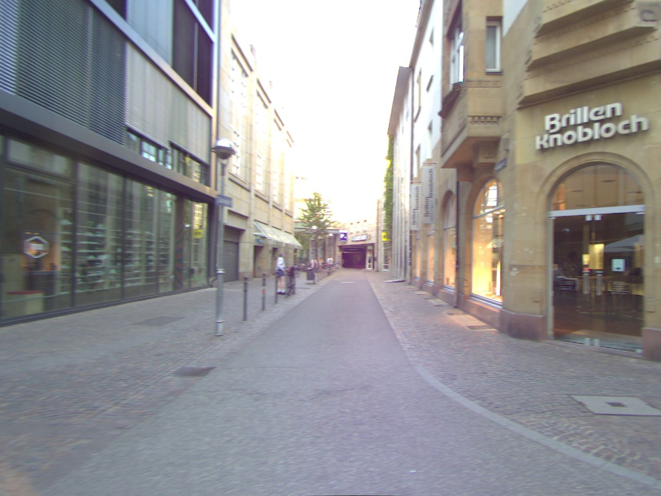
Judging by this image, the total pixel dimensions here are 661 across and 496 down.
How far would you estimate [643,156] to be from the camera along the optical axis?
19.4 feet

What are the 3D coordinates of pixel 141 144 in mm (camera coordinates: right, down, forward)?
(-6604, -3477, 14844)

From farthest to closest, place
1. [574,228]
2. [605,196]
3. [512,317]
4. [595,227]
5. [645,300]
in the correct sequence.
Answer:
[574,228] → [595,227] → [605,196] → [512,317] → [645,300]

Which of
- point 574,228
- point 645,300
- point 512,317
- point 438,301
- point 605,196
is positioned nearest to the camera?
point 645,300

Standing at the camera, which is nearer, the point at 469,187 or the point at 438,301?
the point at 469,187

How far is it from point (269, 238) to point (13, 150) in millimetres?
22736

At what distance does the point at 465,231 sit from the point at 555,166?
444 centimetres

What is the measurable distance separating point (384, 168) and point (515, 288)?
3125 centimetres

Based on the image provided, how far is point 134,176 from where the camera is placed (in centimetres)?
1377

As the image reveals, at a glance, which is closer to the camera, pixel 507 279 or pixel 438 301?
pixel 507 279

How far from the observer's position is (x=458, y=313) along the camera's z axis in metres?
10.3

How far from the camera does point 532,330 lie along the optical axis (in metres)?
7.12

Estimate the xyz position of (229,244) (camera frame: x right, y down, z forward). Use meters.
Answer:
(-6.01, -0.23, 24.76)

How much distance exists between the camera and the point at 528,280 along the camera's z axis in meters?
7.24

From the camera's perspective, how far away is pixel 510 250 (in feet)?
24.8

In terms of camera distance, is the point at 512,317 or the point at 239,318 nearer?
the point at 512,317

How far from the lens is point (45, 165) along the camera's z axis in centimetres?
1000

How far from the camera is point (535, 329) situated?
706 cm

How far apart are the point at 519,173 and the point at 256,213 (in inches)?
893

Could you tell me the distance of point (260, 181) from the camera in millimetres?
29933

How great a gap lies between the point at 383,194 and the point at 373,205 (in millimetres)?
10467

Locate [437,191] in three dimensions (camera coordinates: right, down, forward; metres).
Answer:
(4.03, -2.05, 15.07)

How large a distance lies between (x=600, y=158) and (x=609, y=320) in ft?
15.7
